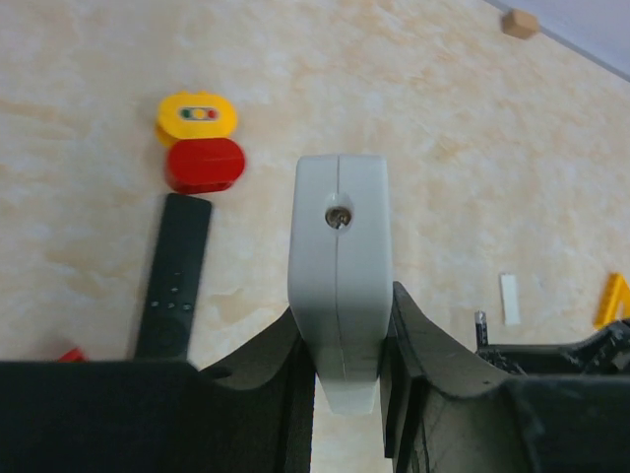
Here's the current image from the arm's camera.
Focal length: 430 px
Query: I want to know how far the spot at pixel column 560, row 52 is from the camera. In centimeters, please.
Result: 64.9
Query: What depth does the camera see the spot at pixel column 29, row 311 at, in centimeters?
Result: 32.0
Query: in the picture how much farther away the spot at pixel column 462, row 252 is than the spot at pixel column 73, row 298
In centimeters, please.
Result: 16.1
